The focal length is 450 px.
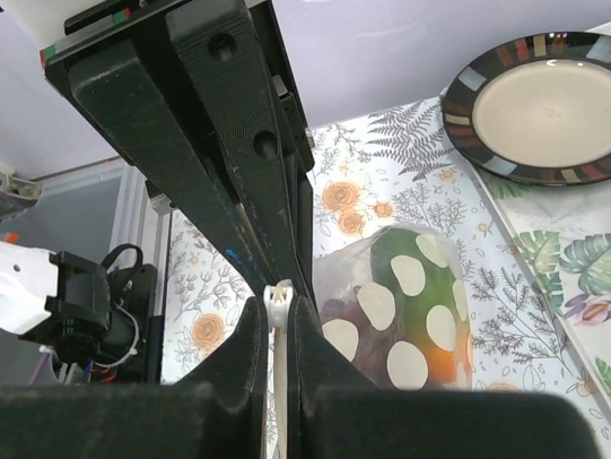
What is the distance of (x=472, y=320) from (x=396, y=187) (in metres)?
0.176

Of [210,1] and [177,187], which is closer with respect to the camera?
[210,1]

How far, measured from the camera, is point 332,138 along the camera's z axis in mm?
589

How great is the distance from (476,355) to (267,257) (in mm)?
321

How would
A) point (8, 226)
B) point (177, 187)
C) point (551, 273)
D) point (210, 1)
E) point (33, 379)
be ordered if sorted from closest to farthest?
point (210, 1)
point (177, 187)
point (551, 273)
point (33, 379)
point (8, 226)

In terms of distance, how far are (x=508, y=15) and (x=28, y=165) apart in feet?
2.326

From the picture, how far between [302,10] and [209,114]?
1.427 ft

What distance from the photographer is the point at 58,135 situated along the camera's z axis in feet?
2.105

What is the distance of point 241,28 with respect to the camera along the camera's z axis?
0.393 feet

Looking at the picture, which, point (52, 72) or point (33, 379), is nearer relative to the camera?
point (52, 72)

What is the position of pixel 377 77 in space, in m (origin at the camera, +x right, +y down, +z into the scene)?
(0.093, -0.196, 0.587)

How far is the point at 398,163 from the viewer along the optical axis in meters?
0.541

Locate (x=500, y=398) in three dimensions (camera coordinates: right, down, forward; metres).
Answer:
(0.015, 0.013, 0.034)

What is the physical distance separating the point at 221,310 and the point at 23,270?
0.681 ft

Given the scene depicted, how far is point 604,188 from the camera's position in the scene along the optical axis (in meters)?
0.452

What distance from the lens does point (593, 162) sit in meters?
0.452

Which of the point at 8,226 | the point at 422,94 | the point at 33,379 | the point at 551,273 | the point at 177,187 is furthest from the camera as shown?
the point at 8,226

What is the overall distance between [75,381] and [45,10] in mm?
480

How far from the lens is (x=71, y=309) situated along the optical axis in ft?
1.255

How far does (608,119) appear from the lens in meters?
0.478

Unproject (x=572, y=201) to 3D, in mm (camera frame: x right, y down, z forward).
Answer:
(265, -27, 453)

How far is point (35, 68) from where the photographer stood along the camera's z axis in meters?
0.547

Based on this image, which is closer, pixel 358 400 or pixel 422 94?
pixel 358 400
